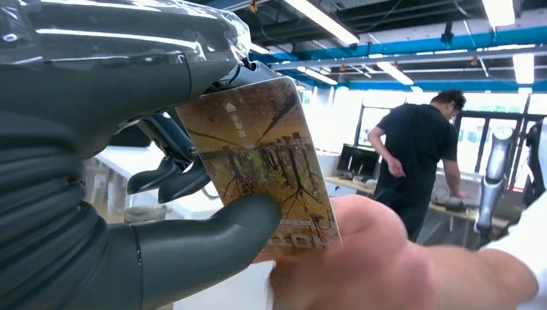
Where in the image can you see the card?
(258, 161)

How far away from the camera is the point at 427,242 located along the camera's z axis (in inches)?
92.99

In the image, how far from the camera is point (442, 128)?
1.867 m
